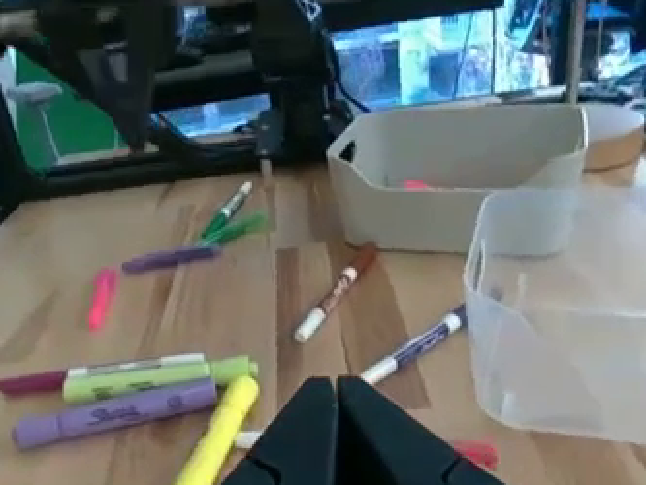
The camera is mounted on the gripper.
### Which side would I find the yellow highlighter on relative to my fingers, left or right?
left

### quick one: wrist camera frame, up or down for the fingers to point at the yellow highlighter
down

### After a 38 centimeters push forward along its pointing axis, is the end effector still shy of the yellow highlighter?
no

